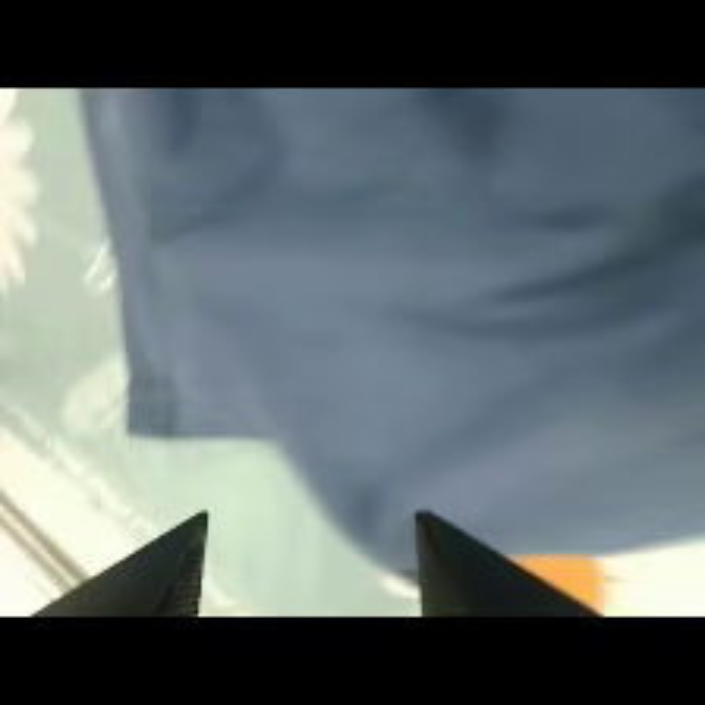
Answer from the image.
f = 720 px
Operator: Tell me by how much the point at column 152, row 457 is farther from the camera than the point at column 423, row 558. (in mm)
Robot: 157 millimetres.
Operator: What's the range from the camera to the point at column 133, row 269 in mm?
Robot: 305 millimetres.
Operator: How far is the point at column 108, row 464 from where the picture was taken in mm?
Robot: 373 millimetres.
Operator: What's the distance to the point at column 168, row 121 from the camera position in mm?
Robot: 260 millimetres.
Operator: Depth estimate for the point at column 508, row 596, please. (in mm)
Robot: 140 millimetres.
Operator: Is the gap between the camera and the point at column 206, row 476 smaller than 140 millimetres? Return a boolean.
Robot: False
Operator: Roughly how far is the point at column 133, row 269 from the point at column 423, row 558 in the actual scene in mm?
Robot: 183 millimetres.
